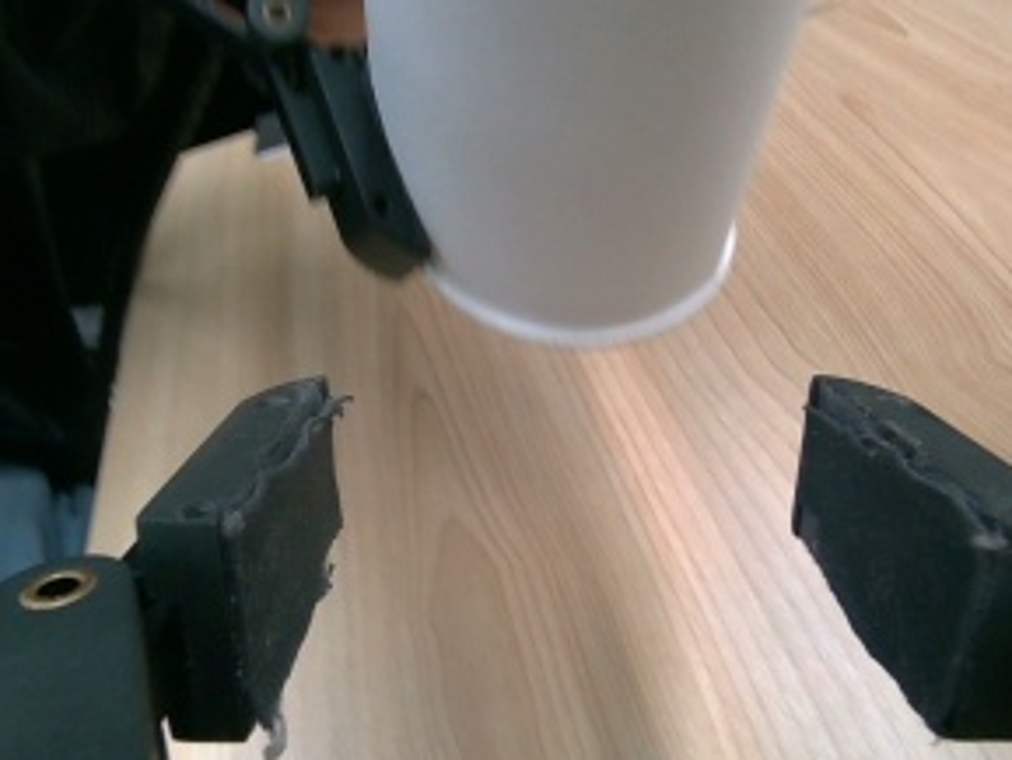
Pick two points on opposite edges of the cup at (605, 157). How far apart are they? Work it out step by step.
True size ≈ 5.6 cm
Edge pixels: (397, 157), (751, 157)
Size in the image = 751 − 397 = 354 px
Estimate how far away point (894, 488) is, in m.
0.077
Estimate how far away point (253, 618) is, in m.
0.074
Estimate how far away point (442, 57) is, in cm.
10.1
